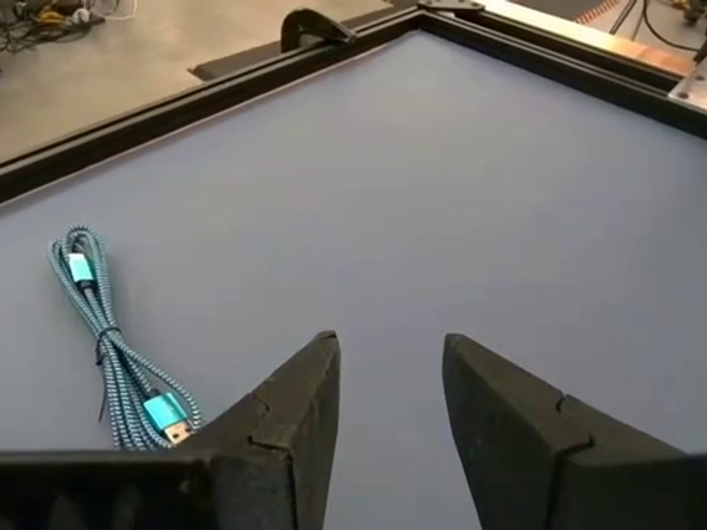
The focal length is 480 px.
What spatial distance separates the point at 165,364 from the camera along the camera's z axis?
0.811 feet

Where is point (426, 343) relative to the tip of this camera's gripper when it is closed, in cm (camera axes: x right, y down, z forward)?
(3.1, 2.4, 15.5)

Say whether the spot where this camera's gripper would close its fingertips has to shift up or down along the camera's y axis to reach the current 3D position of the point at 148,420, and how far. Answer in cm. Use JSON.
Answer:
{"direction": "down", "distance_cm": 5.1}

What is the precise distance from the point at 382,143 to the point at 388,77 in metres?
0.12

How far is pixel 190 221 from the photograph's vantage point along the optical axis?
323 millimetres

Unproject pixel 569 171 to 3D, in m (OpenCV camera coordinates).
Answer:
(0.175, -0.076, 0.387)

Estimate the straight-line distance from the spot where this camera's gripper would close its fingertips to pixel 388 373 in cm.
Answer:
14.6

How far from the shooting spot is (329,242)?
316 millimetres

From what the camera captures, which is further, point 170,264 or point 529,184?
point 529,184

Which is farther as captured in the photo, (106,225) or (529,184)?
(529,184)

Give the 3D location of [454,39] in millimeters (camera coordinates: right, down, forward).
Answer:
(116, -259, 548)

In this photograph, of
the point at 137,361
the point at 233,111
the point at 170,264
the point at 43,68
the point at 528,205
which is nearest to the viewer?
the point at 137,361

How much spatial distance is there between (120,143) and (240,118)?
10.1 centimetres

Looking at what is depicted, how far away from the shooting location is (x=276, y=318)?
0.27 metres

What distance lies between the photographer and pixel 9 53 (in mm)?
2159

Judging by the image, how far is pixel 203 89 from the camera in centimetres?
41.7

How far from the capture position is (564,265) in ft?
1.03

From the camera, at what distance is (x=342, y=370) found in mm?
251

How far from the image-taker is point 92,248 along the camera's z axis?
0.28m

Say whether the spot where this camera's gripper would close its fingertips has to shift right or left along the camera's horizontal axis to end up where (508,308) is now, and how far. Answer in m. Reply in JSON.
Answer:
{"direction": "right", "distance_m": 0.084}

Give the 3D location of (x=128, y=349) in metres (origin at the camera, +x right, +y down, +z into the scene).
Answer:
(-0.114, 0.043, 0.239)

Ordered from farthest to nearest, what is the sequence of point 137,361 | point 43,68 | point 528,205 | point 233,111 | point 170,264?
point 43,68 → point 233,111 → point 528,205 → point 170,264 → point 137,361

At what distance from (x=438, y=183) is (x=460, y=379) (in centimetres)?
29.1

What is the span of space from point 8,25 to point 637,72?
2.75m

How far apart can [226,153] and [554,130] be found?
0.29m

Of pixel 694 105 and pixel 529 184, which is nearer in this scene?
pixel 529 184

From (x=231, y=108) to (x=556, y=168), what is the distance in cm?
28.3
